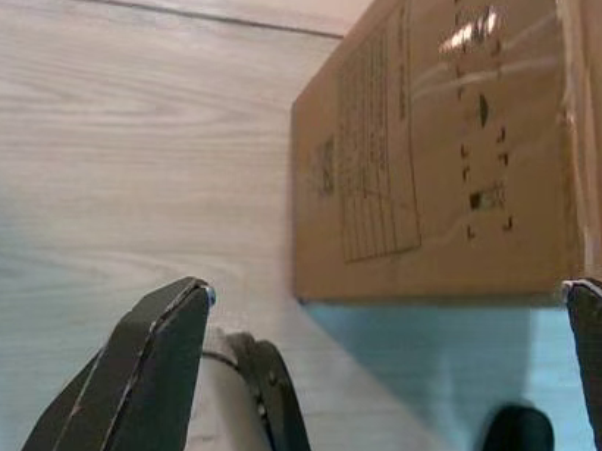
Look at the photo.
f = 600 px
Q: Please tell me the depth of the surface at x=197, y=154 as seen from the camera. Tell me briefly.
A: The surface at x=197, y=154 appears at a camera distance of 20.2 in.
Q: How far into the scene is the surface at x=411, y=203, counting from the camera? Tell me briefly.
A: The surface at x=411, y=203 sits 12.0 in from the camera.
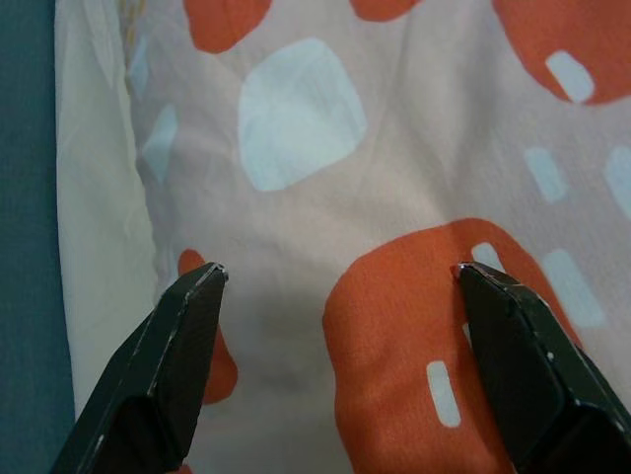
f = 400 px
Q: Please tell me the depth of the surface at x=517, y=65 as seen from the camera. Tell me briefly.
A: The surface at x=517, y=65 appears at a camera distance of 4.1 in.
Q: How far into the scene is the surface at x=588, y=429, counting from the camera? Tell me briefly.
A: The surface at x=588, y=429 sits 2.6 in from the camera.
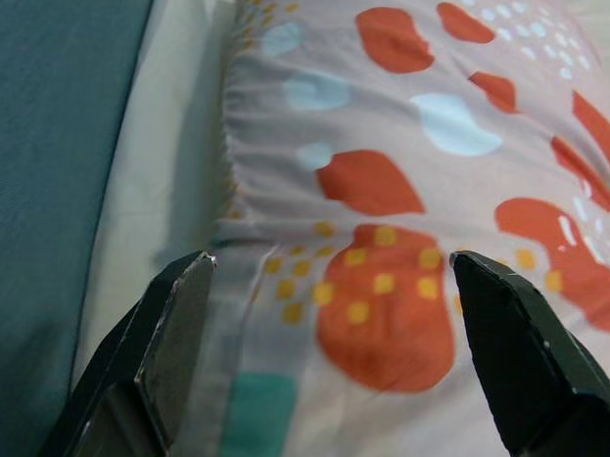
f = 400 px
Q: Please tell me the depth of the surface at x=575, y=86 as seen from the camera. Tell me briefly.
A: The surface at x=575, y=86 appears at a camera distance of 10.7 in.
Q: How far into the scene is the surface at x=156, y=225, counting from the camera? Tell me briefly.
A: The surface at x=156, y=225 sits 13.0 in from the camera.
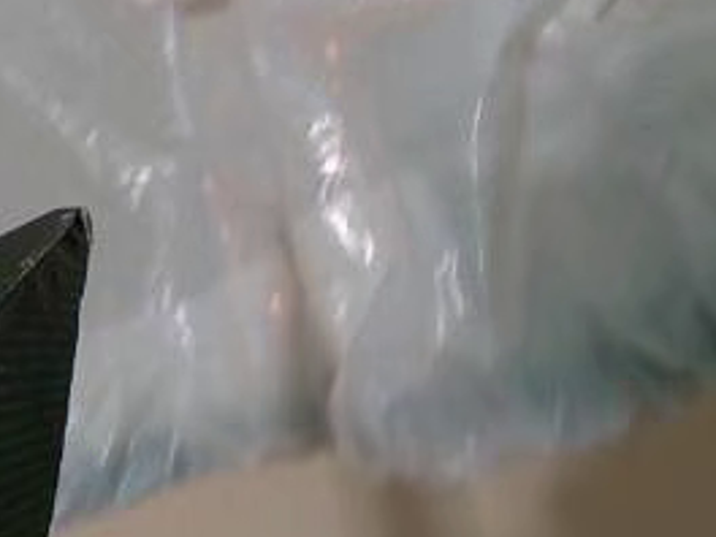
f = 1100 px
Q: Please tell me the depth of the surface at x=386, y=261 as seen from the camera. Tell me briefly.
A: The surface at x=386, y=261 appears at a camera distance of 4.3 in.
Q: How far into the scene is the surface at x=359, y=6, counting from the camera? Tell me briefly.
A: The surface at x=359, y=6 sits 4.7 in from the camera.
